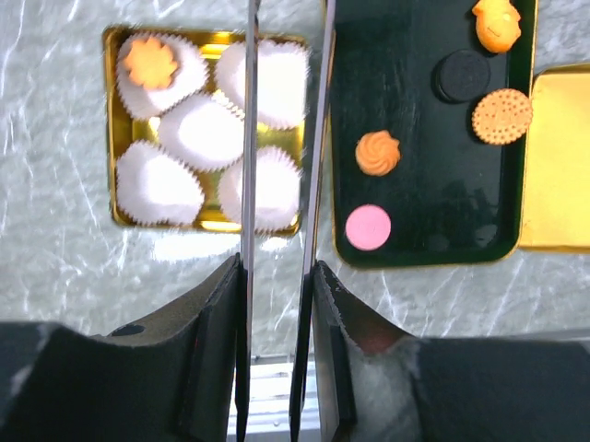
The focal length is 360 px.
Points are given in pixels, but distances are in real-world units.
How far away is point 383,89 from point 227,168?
0.540ft

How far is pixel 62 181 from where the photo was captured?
36.8 centimetres

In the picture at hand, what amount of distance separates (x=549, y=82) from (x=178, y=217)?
0.374 meters

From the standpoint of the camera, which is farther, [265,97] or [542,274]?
[542,274]

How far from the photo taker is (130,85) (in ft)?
1.051

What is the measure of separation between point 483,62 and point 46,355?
37.8cm

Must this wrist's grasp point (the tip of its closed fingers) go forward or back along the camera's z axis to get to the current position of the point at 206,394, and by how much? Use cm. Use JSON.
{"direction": "back", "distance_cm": 6.3}

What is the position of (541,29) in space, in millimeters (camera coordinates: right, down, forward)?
(228, -179, 328)

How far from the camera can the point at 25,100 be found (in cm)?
35.2

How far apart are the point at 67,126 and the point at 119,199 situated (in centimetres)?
10.2

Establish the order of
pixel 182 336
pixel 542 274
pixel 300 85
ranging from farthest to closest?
pixel 542 274 → pixel 300 85 → pixel 182 336

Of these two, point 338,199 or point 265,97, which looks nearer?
point 265,97

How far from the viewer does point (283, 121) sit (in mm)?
329

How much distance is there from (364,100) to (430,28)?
86 millimetres

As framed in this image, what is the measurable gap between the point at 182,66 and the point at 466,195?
0.296 meters

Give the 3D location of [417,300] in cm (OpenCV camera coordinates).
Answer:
(13.3, 8.3, 38.7)

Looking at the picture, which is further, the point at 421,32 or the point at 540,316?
the point at 540,316

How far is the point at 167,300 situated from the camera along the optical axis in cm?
39.4

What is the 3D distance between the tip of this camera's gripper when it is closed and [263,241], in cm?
22.9

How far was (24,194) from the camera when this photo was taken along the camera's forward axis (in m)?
0.372

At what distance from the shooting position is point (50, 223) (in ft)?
1.242

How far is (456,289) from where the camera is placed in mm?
384

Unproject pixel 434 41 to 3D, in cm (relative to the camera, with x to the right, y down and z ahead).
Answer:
(13.0, -16.8, 33.0)

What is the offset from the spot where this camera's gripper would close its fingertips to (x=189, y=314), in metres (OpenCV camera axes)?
(-0.019, 0.004, -0.063)

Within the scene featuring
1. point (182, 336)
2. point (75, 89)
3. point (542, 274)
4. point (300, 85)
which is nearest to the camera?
point (182, 336)

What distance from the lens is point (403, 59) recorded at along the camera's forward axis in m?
0.334

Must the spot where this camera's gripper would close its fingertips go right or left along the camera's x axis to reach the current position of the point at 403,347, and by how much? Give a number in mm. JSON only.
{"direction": "right", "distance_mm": 18}
